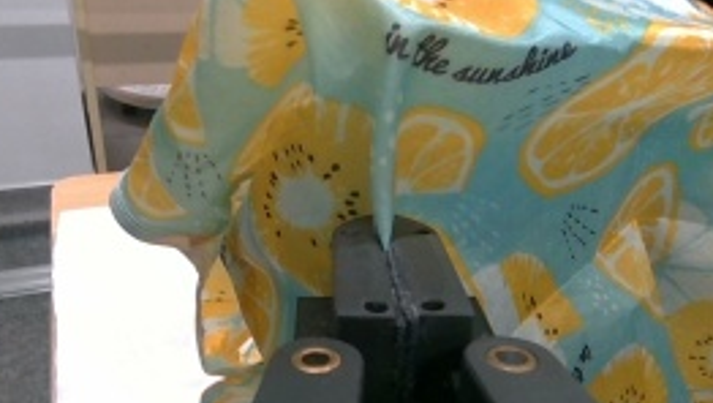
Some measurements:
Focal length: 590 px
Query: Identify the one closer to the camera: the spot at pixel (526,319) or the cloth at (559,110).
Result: The cloth at (559,110).
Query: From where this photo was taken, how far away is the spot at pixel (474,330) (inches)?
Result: That's 3.3 inches.
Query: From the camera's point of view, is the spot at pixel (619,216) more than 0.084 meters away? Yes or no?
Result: yes
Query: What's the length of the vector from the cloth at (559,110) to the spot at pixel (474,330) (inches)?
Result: The distance is about 2.7 inches.
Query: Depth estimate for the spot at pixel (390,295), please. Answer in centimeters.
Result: 8.5 centimeters from the camera.
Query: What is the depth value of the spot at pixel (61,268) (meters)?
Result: Close to 0.428 meters.
